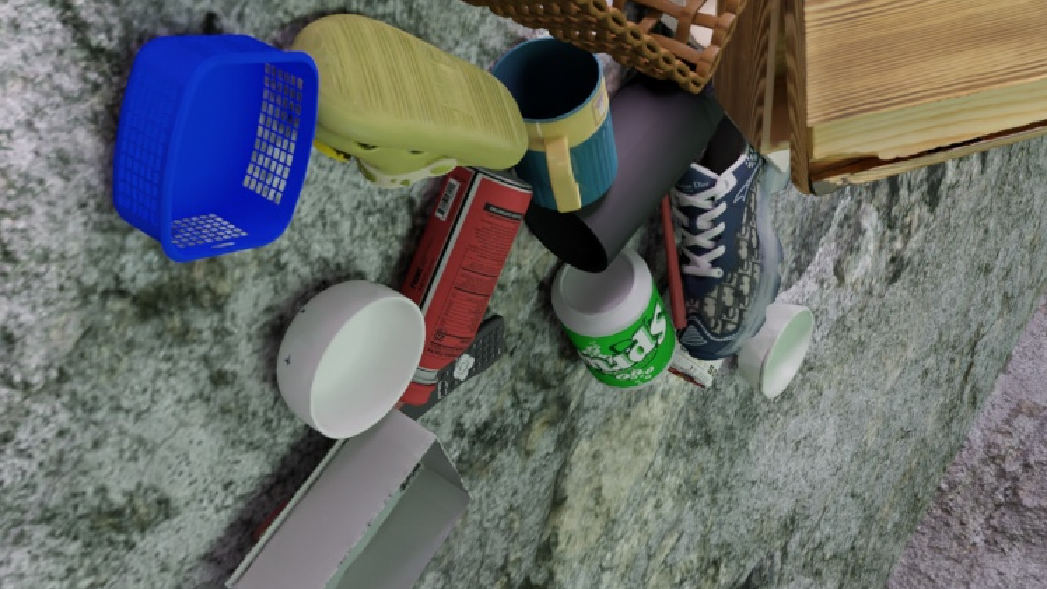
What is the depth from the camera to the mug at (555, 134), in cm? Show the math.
Edge pixels: (536, 39), (576, 210)
True size across the line of sight ≈ 12.9 cm
Size in the image = √((576 - 536)² + (210 - 39)²) = 176 px
Focal length ≈ 1280 px
Distance = focal length × true size / size in the image = 1280 × 12.9 / 176 = 93.8 cm
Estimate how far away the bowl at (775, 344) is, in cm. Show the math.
Edge pixels: (804, 306), (752, 386)
True size across the line of sight ≈ 11.2 cm
Size in the image = √((804 - 752)² + (386 - 306)²) = 95 px
Distance = focal length × true size / size in the image = 1280 × 11.2 / 95 = 150.9 cm
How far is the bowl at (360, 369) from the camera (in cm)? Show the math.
Edge pixels: (388, 286), (308, 425)
True size across the line of sight ≈ 10.7 cm
Size in the image = √((388 - 308)² + (425 - 286)²) = 160 px
Distance = focal length × true size / size in the image = 1280 × 10.7 / 160 = 85.6 cm
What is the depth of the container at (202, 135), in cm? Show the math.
Edge pixels: (215, 34), (215, 257)
True size across the line of sight ≈ 12.0 cm
Size in the image = 257 - 34 = 223 px
Distance = focal length × true size / size in the image = 1280 × 12.0 / 223 = 68.9 cm
